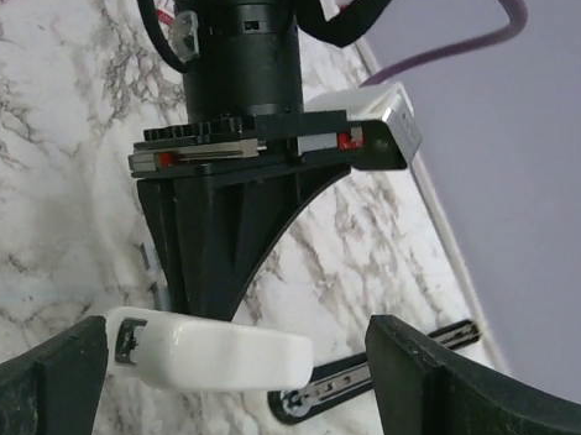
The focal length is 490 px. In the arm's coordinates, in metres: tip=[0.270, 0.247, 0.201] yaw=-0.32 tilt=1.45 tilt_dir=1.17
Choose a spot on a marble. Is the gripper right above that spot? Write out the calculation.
Marble: pixel (5, 108)
Going straight down, the gripper lands at: (172, 365)
Error right in the picture ≈ -0.085 m
Error up in the picture ≈ 0.219 m
Picture right, in the arm's axes = (cos(yaw), sin(yaw)) = (cos(-0.32), sin(-0.32)) = (0.949, -0.315)
Picture up, in the arm's axes = (-sin(yaw), cos(yaw)) = (0.315, 0.949)
Move = error right × picture right + error up × picture up = -0.085 × (0.949, -0.315) + 0.219 × (0.315, 0.949) = (-0.012, 0.235) m
Goal = tip + move = (0.270, 0.247) + (-0.012, 0.235) = (0.258, 0.482) m
Length of the move = √((-0.012)² + 0.235²) = 0.235 m
Lined up (within 0.02 m)? 0.235 ≥ 0.02, so no
